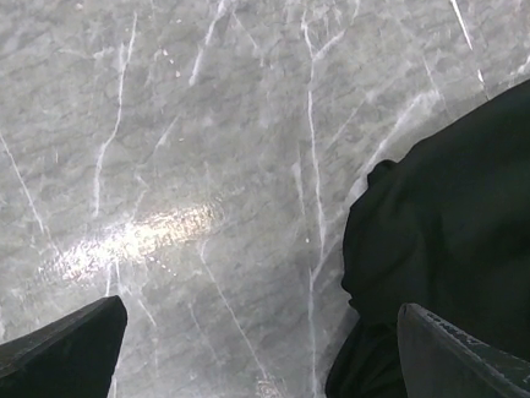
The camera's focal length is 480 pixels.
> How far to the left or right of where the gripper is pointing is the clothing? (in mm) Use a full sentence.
Compared with the fingertips, the clothing sits off to the side by 162 millimeters to the right.
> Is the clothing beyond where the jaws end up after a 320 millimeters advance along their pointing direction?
nope
